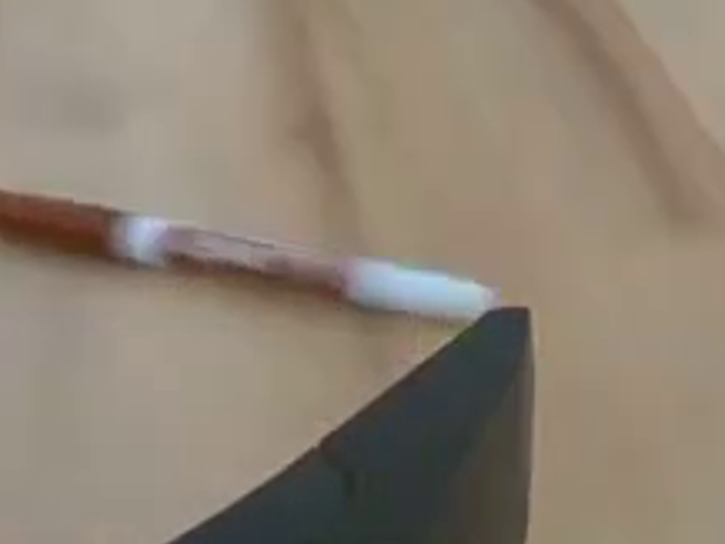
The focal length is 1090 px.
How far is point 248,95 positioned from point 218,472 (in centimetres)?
12.3

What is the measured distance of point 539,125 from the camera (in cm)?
28.5

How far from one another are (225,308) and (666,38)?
0.473 ft

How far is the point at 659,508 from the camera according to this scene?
20.6 centimetres

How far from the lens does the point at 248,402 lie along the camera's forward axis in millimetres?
244

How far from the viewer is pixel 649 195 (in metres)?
0.26

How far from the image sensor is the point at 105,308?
27.2 cm

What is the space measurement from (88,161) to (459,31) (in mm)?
109

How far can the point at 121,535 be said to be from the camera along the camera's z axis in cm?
22.9

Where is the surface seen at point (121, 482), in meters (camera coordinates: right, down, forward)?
(-0.046, 0.041, 0.237)

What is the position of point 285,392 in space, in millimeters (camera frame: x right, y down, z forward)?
(-15, 25, 244)

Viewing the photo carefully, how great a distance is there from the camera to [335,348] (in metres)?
0.25

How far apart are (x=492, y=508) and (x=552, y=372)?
154mm

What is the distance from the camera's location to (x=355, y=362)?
0.24 m

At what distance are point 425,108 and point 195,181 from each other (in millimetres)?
63

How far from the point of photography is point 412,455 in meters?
0.07

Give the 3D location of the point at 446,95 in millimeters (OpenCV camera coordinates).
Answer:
(24, -49, 301)
